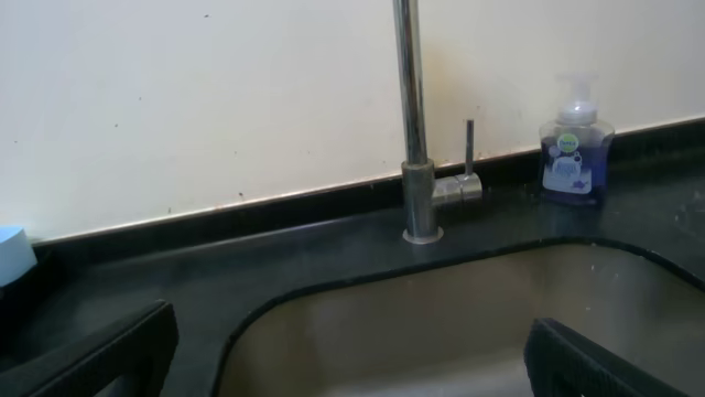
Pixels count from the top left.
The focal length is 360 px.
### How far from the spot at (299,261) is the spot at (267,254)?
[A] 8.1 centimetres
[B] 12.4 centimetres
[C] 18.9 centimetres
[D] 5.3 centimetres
[D]

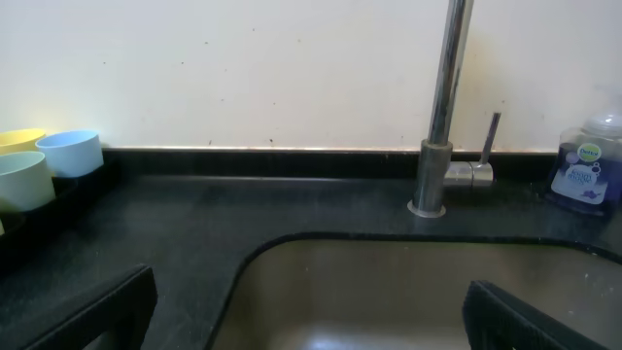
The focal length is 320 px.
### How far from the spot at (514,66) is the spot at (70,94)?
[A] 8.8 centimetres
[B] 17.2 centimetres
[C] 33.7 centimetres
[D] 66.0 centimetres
[D]

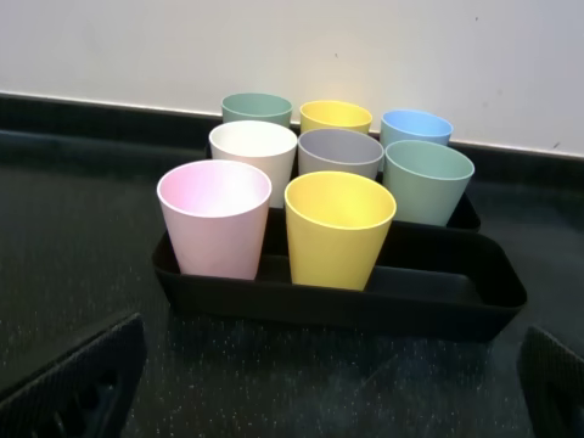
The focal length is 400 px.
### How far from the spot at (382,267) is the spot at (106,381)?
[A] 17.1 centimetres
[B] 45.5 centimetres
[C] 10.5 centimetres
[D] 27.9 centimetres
[D]

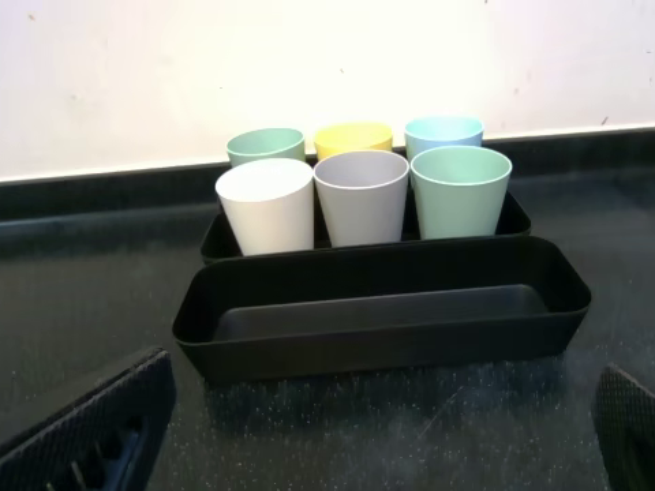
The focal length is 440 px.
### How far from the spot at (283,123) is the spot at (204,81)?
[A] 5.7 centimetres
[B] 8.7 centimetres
[B]

